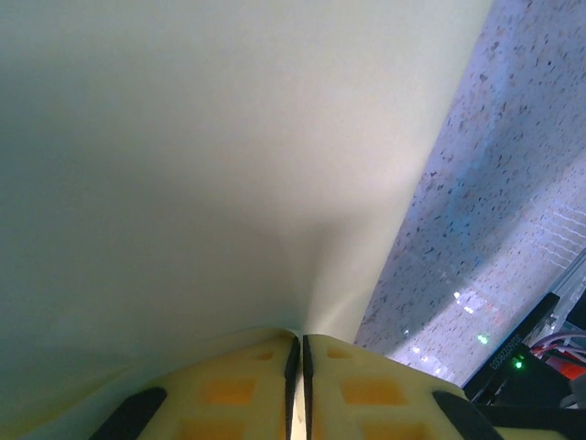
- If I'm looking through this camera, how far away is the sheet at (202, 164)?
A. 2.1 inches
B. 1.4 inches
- A.
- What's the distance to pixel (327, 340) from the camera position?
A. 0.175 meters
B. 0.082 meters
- B.
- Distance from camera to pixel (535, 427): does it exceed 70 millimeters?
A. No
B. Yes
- B.
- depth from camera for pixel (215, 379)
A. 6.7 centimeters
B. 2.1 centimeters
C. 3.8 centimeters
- A.
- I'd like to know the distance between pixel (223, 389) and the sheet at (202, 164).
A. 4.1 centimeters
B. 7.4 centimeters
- A.
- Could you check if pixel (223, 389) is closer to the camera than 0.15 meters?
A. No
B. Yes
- B.
